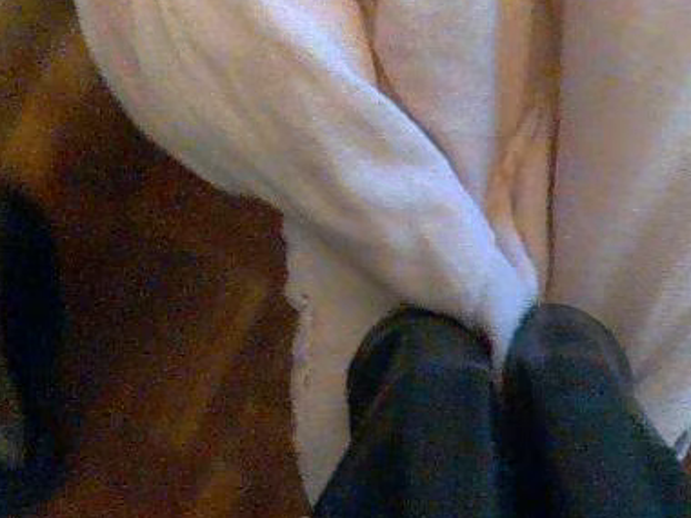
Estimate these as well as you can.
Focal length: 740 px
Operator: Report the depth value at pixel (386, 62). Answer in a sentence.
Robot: Pixel (386, 62) sits 8.2 centimeters from the camera.
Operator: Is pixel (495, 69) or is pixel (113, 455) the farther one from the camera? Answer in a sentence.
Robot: Comparing pixel (495, 69) with pixel (113, 455), the object at greater depth is pixel (113, 455).
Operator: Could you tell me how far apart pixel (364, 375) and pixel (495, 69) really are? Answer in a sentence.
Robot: A straight line from pixel (364, 375) to pixel (495, 69) would be 4.1 centimeters long.
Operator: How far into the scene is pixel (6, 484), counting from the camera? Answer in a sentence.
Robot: The image puts pixel (6, 484) at a depth of 55.3 centimeters.
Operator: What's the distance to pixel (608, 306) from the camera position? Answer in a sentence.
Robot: The estimated depth of pixel (608, 306) from the camera is 9.2 centimeters.
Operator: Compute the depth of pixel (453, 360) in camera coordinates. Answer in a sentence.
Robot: The estimated depth of pixel (453, 360) from the camera is 7.1 centimeters.
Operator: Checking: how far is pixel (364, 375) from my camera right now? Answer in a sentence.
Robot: The estimated depth of pixel (364, 375) from the camera is 7.6 centimeters.
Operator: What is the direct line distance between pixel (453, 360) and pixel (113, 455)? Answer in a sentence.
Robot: The real-world distance between pixel (453, 360) and pixel (113, 455) is approximately 56.0 centimeters.
